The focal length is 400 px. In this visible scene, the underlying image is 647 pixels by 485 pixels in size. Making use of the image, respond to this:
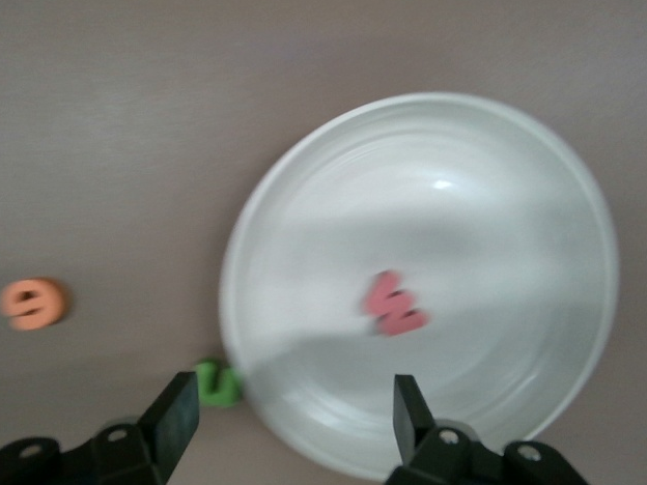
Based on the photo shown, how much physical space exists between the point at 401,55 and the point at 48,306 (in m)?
0.219

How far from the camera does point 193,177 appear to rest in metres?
0.205

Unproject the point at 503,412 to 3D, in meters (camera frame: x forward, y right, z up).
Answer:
(0.224, 0.102, -0.096)

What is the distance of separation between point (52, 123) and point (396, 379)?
7.82 inches

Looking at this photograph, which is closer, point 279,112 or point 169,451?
point 169,451

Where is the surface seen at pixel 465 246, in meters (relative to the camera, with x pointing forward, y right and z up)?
(0.217, 0.077, -0.002)

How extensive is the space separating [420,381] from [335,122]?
0.149 metres

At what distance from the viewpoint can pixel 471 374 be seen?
228mm

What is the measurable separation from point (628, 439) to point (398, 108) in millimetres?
247

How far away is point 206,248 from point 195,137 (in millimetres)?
57

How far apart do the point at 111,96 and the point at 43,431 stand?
18.2 centimetres

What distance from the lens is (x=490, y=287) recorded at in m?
0.222

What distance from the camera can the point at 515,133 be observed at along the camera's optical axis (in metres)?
0.207

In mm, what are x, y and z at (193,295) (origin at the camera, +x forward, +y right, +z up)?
(213, -69, -28)

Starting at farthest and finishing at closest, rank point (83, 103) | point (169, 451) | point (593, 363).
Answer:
point (593, 363), point (83, 103), point (169, 451)

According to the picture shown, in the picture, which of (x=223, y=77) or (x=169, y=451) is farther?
(x=223, y=77)

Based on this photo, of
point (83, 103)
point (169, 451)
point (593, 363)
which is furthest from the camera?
point (593, 363)

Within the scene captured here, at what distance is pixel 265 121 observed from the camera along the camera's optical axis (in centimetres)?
20.4

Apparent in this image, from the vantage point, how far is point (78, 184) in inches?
7.88

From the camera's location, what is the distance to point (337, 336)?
218 mm

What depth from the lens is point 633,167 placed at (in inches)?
8.73

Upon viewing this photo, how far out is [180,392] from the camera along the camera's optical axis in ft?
0.447
